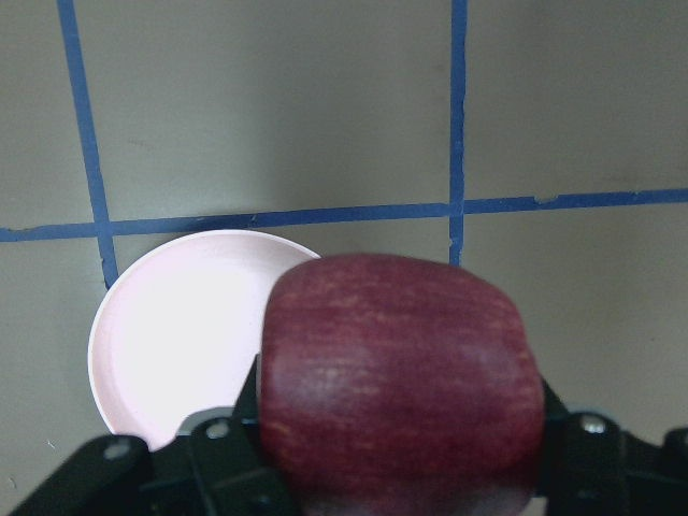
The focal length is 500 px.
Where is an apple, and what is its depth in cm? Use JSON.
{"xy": [402, 403], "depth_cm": 11.3}
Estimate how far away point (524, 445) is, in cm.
11.6
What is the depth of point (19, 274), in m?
0.35
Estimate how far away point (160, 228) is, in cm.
34.4
